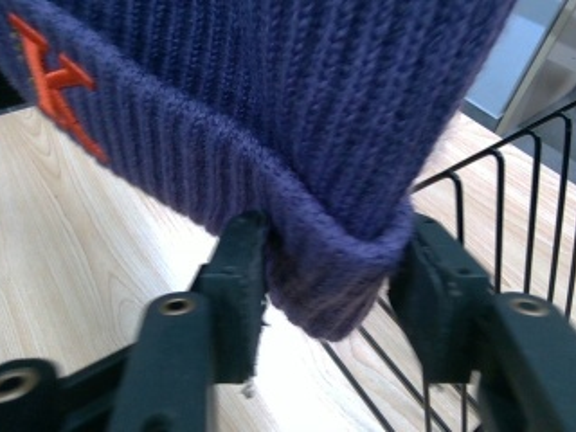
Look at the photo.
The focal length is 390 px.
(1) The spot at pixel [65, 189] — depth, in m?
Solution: 0.395 m.
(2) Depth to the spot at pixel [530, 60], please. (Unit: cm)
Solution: 123.9 cm.
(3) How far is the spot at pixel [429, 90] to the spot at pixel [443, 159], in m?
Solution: 0.421 m.
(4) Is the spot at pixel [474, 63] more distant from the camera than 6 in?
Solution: No.
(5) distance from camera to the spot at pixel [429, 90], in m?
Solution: 0.068 m.
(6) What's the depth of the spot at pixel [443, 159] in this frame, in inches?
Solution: 17.9 in.
